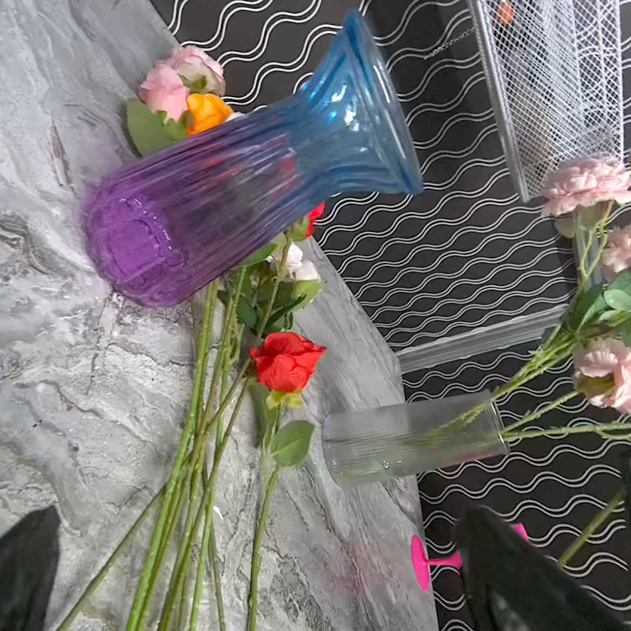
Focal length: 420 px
Measuring in pixels up from the bottom edge of the photo, is the red rose @ (285, 359) at a lesser height than the vase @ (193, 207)? -> Yes
Taking image rows numbered from the bottom, is the row of the vase minus the row of the red rose @ (285, 359) negative or positive? -> Positive
Which way should a virtual pan shift the view, left or right, so that the vase drifts toward the centre? -> Left
Would shoving the vase rightward bring it closer to the middle of the picture? -> Yes
